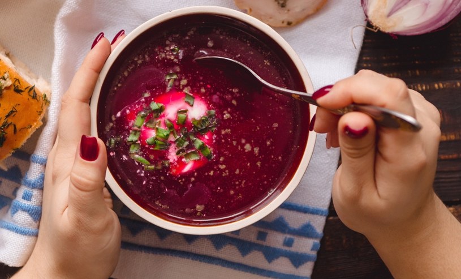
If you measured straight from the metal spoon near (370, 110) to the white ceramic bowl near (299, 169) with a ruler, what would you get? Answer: It's about 0.124 meters.
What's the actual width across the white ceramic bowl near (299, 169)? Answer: Looks like 0.171 meters.
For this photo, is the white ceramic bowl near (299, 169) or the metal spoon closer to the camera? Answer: The metal spoon is nearer the lens.
